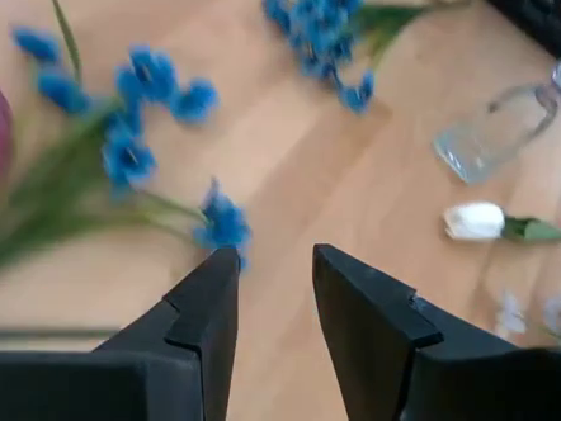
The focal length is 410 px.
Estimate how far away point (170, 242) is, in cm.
27.2
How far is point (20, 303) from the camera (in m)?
0.231
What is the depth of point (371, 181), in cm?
34.6
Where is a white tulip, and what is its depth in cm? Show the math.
Pixel: (475, 218)
Edge pixels: (446, 220), (504, 220)
Span in the image = 504 − 446 = 58 px
True span ≈ 4.5 cm
Depth = focal length × true span ÷ span in the image = 410 × 4.5 ÷ 58 = 31.8 cm
